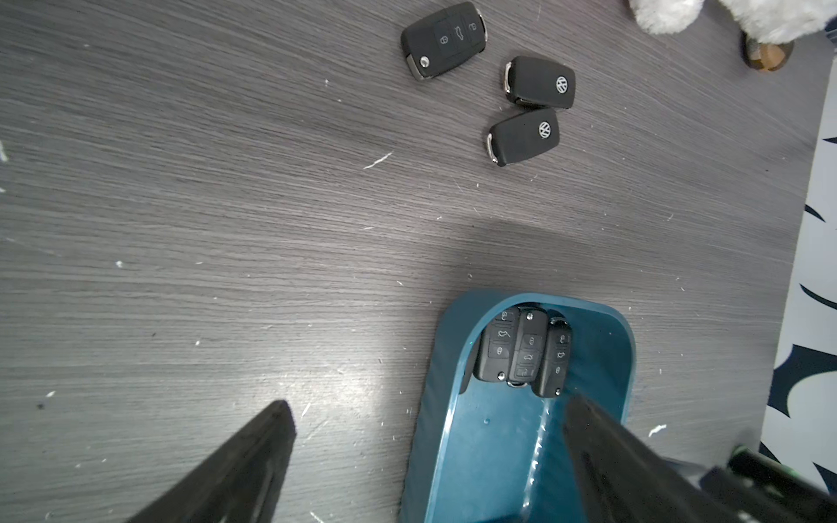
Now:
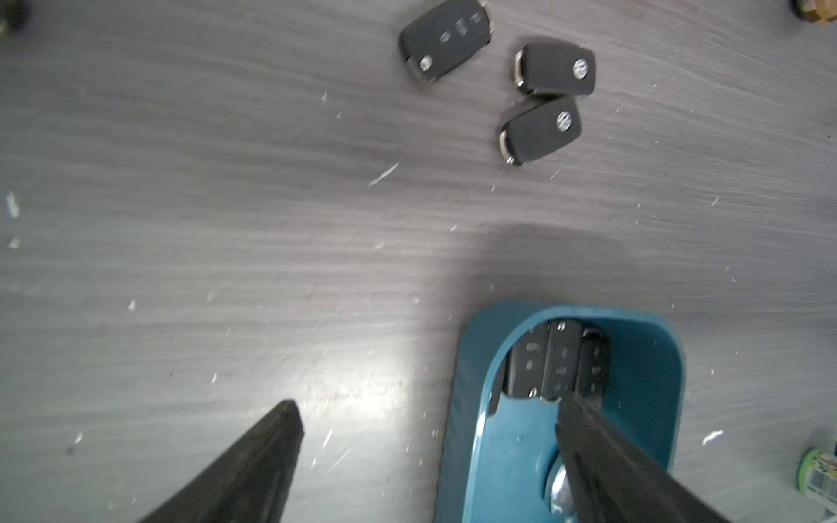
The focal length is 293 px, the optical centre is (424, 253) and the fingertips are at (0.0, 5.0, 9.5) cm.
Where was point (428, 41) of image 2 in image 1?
[428, 42]
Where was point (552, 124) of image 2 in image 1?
[534, 131]
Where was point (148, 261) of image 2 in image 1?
[140, 220]
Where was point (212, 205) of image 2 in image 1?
[209, 172]
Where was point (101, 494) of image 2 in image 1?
[70, 452]
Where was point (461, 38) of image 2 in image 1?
[458, 43]
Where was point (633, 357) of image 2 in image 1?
[592, 349]
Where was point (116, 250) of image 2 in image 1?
[107, 205]
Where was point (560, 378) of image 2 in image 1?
[527, 365]
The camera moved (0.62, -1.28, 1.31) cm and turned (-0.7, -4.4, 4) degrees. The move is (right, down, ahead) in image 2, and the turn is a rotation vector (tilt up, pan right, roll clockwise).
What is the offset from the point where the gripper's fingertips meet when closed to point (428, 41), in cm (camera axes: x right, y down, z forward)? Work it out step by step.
Match in image 1: (428, 42)
Lens distortion: small
Corrected for the turn = (428, 42) rotated by (0.7, 4.4, -4) degrees = (436, 36)
Shift in x = 436 − 428 = 8 px, too small to triangulate
Depth by eye ≈ 18.4 cm
Right of the camera ≈ 0.2 cm
Down from the camera ≈ -12.5 cm
From the fingertips = (right, down, depth) − fingertips = (0.2, -12.5, 18.4) − (0.0, 5.0, 9.5) = (0.2, -17.5, 8.9) cm
Between the fingers? no
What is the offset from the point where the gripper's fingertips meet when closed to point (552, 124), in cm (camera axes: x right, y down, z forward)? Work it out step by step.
Match in image 1: (534, 131)
Lens distortion: small, but non-square pixels can throw off triangulation
Depth by eye ≈ 21.6 cm
Right of the camera ≈ 9.5 cm
Down from the camera ≈ -8.9 cm
From the fingertips = (right, down, depth) − fingertips = (9.5, -8.9, 21.6) − (0.0, 5.0, 9.5) = (9.5, -13.9, 12.1) cm
Between the fingers? no
